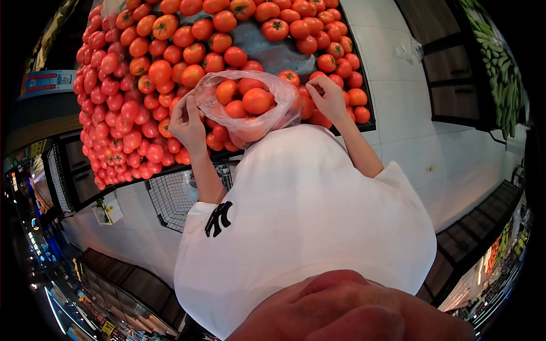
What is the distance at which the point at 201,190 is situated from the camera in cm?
38.4

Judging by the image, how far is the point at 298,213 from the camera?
0.734 feet

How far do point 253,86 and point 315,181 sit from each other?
283 millimetres

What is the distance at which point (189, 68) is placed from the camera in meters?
0.36

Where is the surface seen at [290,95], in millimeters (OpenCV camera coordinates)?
(43, -159, 354)

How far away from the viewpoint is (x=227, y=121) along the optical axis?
34.9 centimetres

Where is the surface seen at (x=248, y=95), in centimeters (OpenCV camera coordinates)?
(-5.1, -17.3, 38.3)

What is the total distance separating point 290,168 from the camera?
301 mm

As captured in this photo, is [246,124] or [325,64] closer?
[246,124]

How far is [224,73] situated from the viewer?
1.252 feet

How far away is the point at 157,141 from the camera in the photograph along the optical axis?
0.54 metres

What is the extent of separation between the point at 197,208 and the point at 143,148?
0.38 meters

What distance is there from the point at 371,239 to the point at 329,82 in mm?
339

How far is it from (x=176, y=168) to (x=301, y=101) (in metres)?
0.54

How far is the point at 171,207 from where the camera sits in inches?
46.03

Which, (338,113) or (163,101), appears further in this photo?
(163,101)

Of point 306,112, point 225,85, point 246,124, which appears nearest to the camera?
point 246,124

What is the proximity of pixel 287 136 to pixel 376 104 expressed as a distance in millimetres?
1457

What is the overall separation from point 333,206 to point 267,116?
22.7cm

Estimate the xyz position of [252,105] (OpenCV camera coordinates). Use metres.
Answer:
(-0.042, -0.147, 0.387)

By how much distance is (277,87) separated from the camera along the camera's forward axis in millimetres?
356

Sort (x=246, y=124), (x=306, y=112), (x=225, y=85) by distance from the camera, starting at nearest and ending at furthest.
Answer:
(x=246, y=124) < (x=225, y=85) < (x=306, y=112)
